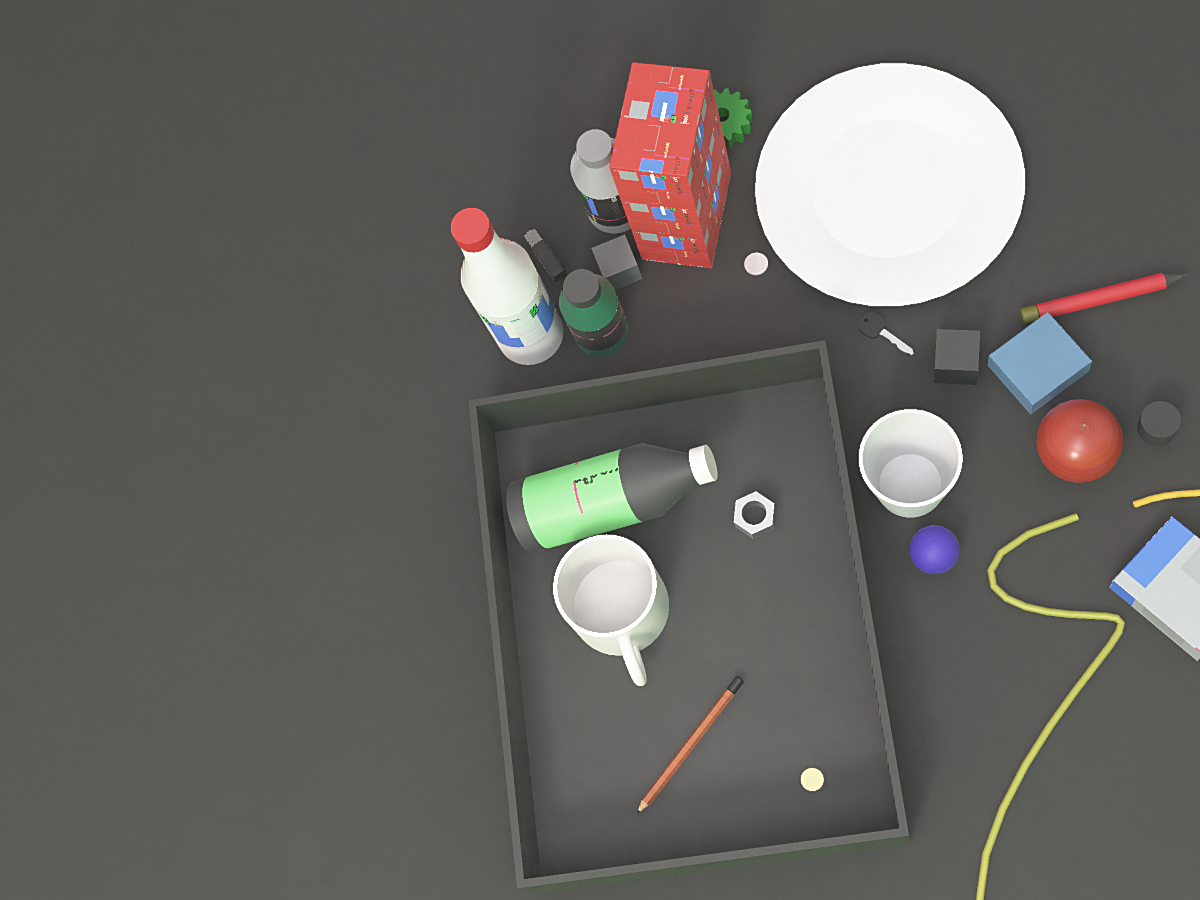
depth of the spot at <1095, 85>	1.56 m.
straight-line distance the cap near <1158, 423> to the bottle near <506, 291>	0.54 m.
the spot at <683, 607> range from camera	1.48 m.
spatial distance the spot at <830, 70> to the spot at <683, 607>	0.51 m.
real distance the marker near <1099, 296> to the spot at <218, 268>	0.79 m.
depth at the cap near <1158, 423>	1.44 m.
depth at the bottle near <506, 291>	1.43 m.
